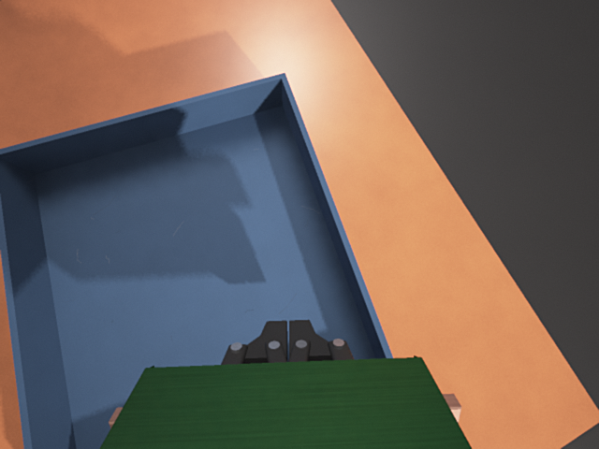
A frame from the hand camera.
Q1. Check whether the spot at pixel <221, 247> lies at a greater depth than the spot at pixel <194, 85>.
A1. no

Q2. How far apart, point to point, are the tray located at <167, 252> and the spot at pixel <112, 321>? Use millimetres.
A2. The distance is about 44 mm.

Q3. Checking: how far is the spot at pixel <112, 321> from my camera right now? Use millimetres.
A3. Looks like 165 mm.

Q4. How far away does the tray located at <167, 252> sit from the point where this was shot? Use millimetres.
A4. Looks like 174 mm.

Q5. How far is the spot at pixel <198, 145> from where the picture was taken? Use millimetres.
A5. I'd say 190 mm.

